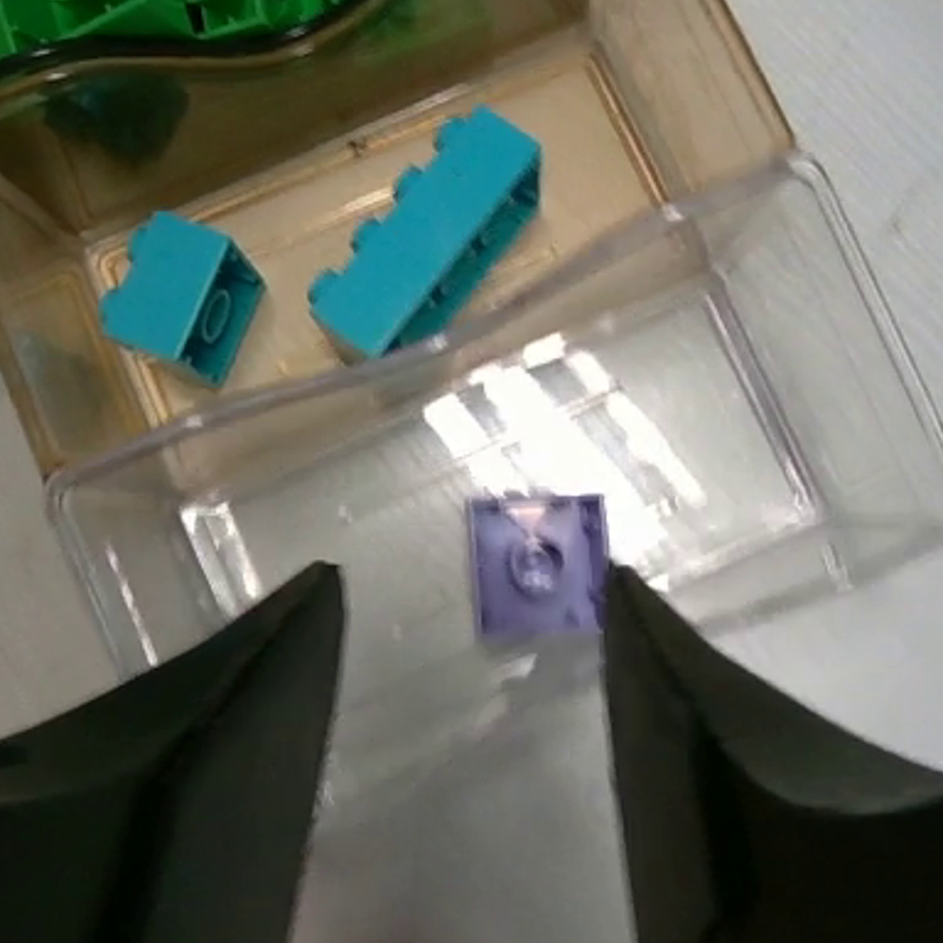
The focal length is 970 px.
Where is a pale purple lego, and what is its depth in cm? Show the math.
Position in the image: (541, 546)
Endpoints: (535, 497), (545, 635)
Span in pixels = √((545 - 535)² + (635 - 497)²) = 138 px
Physical span ≈ 3.2 cm
Depth = focal length · physical span / span in pixels = 970 · 3.2 / 138 = 22.5 cm
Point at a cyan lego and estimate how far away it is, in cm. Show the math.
Position in the image: (192, 293)
Endpoints: (156, 356), (214, 232)
Span in pixels = √((214 - 156)² + (356 - 232)²) = 137 px
Physical span ≈ 3.2 cm
Depth = focal length · physical span / span in pixels = 970 · 3.2 / 137 = 22.7 cm
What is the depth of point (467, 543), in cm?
24.4
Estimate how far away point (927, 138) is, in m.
0.26
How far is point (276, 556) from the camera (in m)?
0.24
